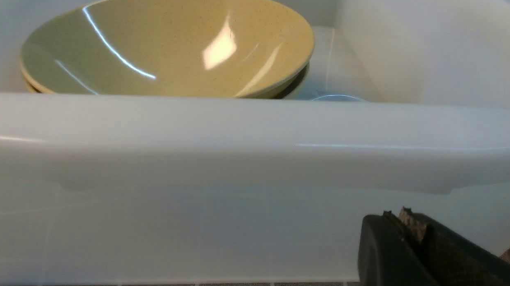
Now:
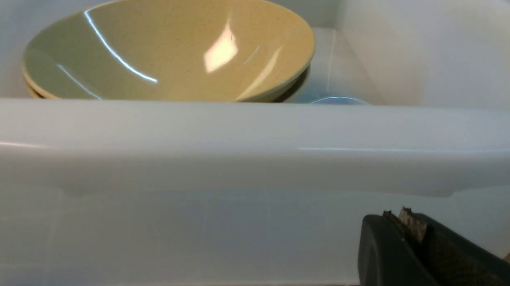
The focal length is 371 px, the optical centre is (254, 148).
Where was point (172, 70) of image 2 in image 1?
[171, 67]
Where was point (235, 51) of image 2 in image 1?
[234, 48]
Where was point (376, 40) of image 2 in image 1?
[375, 38]
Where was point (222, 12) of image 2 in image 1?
[221, 10]
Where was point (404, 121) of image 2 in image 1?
[404, 117]
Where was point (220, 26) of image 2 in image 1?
[219, 23]
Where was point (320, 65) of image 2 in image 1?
[319, 63]
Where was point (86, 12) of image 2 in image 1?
[85, 8]
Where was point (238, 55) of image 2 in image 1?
[237, 52]
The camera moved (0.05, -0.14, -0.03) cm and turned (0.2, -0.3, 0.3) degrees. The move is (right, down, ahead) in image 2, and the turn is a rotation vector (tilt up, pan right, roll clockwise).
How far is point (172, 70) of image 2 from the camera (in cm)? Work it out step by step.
Match in image 1: (171, 67)
Lens distortion: small
Corrected for the turn = (171, 67) rotated by (-0.2, 0.3, -0.3) degrees = (173, 69)
Shift in x = 173 - 172 = 1 px, too small to triangulate
Depth by eye: about 37.4 cm
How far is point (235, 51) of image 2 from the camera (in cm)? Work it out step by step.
Match in image 1: (234, 48)
Lens distortion: small
Corrected for the turn = (234, 48) rotated by (-0.2, 0.3, -0.3) degrees = (235, 50)
Shift in y = 50 - 51 = -1 px, too small to triangulate
Depth by eye: about 37.6 cm
